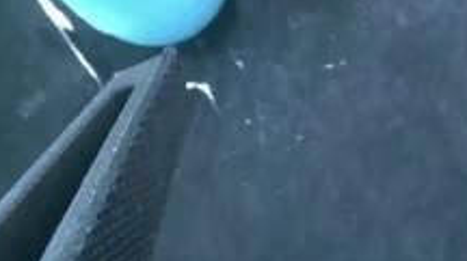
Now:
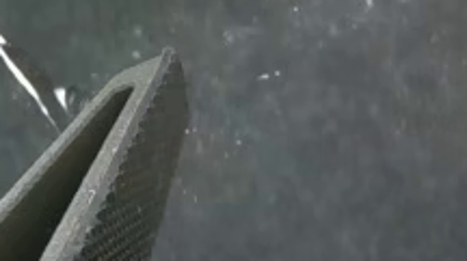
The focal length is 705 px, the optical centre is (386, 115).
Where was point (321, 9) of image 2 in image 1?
out of view
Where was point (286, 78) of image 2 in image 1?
[351, 69]
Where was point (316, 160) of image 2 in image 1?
[381, 157]
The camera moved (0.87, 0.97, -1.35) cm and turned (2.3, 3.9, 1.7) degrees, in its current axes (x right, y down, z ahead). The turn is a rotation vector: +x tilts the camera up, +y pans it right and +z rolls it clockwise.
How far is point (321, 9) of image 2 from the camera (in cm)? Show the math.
Match in image 1: out of view, so can't triangulate
Depth ≈ 32.9 cm
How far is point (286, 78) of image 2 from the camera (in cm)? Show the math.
Match in image 1: (351, 69)
Lens distortion: small
With the camera's turn undone = (351, 69) rotated by (-2.3, -3.9, -1.7) degrees = (302, 99)
Parallax in y = 99 − 78 = 21 px
Pixels from centre = 99 − 115 = -16 px
Depth = (focal length × move down − pixels from centre × move ahead) / parallax = (705 × 0.97 − (-16) × (-1.35)) / 21 = (683.85 − 21.6) / 21 = 662.25 / 21 = 31.5 cm
